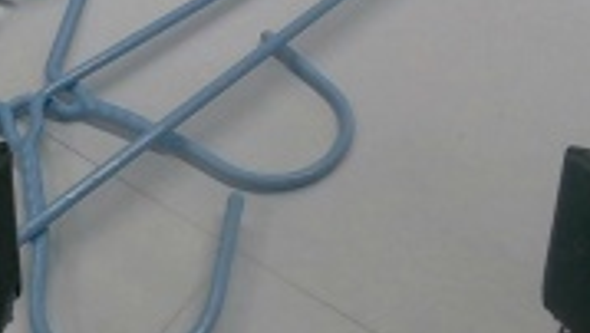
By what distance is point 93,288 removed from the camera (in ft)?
0.607

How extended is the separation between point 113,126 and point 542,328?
133 millimetres

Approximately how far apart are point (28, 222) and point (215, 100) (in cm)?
7.0

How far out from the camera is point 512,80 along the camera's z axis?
0.759ft

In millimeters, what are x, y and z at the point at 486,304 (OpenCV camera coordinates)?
(46, 34, 183)

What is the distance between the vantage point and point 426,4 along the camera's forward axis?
256mm

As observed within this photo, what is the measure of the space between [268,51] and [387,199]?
0.067m

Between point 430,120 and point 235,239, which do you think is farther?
point 430,120

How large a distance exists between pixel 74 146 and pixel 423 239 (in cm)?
10.7

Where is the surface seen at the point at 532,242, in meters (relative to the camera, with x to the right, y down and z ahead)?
(0.061, 0.020, 0.195)

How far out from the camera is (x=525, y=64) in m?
0.236

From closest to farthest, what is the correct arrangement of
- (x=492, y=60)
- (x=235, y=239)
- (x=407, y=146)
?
(x=235, y=239) → (x=407, y=146) → (x=492, y=60)

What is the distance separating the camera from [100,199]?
0.666 ft

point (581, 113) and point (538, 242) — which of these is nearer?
point (538, 242)

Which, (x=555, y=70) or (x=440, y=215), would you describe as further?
(x=555, y=70)

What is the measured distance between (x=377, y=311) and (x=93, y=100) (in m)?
0.110

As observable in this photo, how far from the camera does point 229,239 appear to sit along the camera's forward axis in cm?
18.3

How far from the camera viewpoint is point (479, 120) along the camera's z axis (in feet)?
0.727

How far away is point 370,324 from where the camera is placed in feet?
0.590

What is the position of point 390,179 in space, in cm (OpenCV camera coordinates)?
(2.6, 0.4, 20.8)

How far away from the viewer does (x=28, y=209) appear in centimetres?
19.8

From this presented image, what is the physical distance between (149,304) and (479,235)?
88mm

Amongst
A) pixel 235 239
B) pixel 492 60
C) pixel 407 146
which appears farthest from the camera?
pixel 492 60
